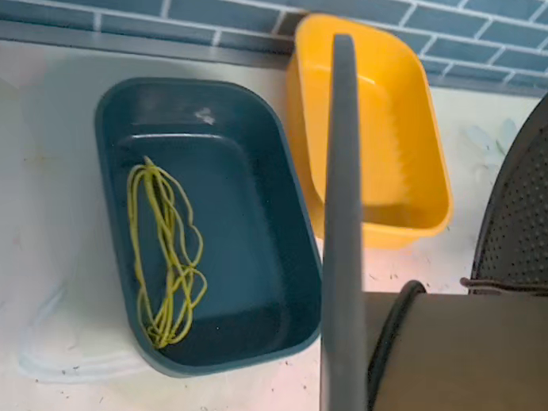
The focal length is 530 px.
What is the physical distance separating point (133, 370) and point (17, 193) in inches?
6.66

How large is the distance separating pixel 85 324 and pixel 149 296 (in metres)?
0.053

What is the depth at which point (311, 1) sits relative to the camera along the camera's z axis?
615 mm

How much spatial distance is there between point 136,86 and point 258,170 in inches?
5.31

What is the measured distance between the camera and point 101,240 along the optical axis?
475mm

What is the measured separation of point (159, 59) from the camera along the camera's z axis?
0.590 metres

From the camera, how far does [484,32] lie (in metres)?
0.718

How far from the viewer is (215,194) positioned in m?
0.528

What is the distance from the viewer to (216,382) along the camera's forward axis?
1.479ft

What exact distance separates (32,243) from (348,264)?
0.429 metres

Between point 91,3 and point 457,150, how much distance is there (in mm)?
452

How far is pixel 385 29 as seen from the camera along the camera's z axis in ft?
2.220

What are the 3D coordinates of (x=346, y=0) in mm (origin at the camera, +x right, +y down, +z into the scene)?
(87, -212, 624)

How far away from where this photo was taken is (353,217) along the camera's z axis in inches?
3.25

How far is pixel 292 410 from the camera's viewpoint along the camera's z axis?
1.512 feet

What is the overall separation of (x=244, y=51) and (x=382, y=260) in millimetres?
281

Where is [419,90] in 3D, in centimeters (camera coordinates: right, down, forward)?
(17.4, -12.2, 62.6)

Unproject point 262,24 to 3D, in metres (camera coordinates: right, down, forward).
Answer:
(-0.009, -0.186, 0.634)
